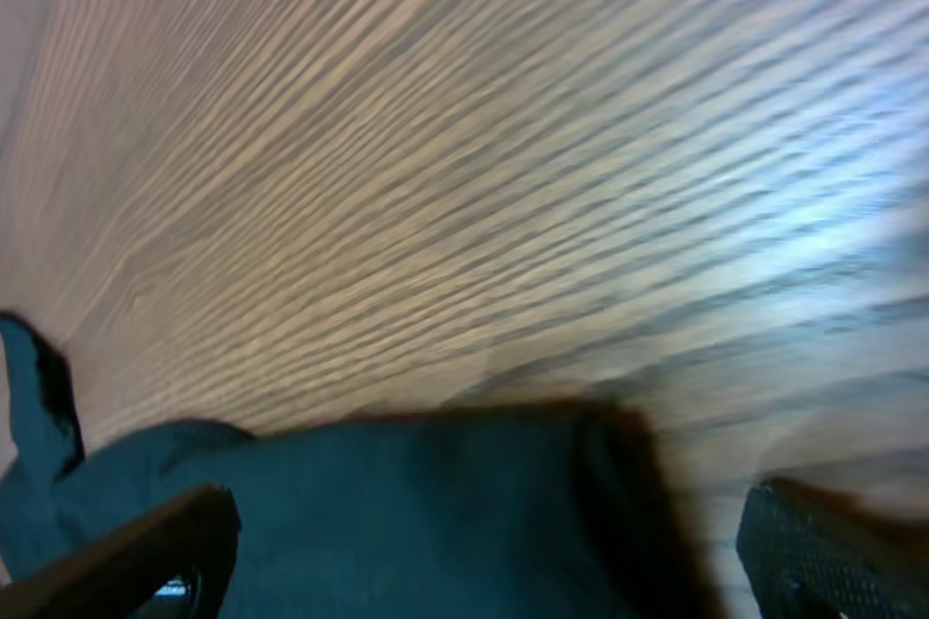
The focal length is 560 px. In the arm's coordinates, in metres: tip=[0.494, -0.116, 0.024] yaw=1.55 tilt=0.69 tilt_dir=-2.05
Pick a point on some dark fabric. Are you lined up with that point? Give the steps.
Dark fabric: pixel (472, 514)
Going straight down, the gripper lands at: (558, 465)
Error right in the picture ≈ -0.022 m
Error up in the picture ≈ -0.018 m
Picture right, in the arm's axes = (cos(yaw), sin(yaw)) = (cos(1.55), sin(1.55)) = (0.021, 1.000)
Picture up, in the arm's axes = (-sin(yaw), cos(yaw)) = (-1.000, 0.021)
Move = error right × picture right + error up × picture up = -0.022 × (0.021, 1.000) + (-0.018) × (-1.000, 0.021) = (0.018, -0.022) m
Goal = tip + move = (0.494, -0.116) + (0.018, -0.022) = (0.512, -0.138) m
Length of the move = √(0.018² + (-0.022)²) = 0.028 m
Lined up (within 0.02 m)? 0.028 ≥ 0.02, so no
